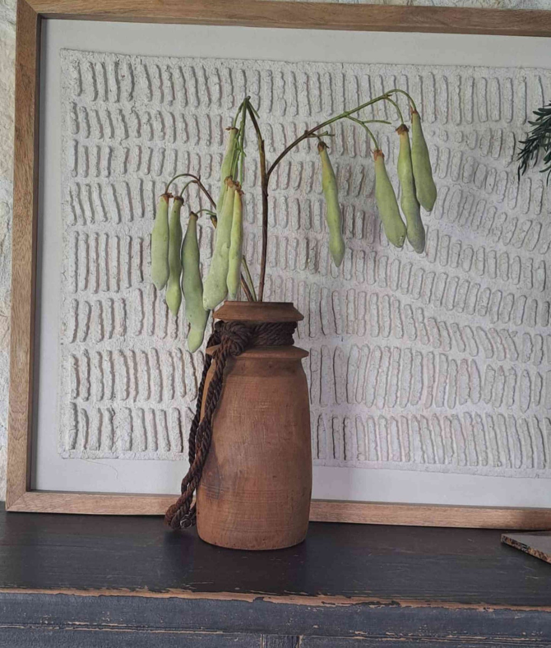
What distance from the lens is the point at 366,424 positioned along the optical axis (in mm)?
807

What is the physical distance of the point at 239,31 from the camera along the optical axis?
32.0 inches

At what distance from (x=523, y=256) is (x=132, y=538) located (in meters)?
0.53

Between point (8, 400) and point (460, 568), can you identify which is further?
point (8, 400)

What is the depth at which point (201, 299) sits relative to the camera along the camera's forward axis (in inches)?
28.1

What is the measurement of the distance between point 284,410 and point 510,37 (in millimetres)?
510

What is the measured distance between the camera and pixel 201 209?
79 cm

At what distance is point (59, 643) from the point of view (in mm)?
557

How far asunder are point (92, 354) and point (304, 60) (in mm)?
420

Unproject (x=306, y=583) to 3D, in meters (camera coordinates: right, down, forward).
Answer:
(0.03, 0.22, 0.59)

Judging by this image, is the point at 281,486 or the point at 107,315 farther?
the point at 107,315

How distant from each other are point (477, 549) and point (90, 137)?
0.62 m

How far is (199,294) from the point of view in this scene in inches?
28.1

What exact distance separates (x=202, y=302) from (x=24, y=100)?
1.08ft

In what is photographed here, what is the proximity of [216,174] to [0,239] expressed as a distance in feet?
0.87

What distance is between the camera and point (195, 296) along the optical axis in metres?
0.71

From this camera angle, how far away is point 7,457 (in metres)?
0.80

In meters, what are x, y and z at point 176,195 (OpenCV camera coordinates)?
(-0.11, -0.15, 0.81)

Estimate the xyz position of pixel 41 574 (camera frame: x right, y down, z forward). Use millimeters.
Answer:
(-198, 212, 595)

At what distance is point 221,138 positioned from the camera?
32.1 inches
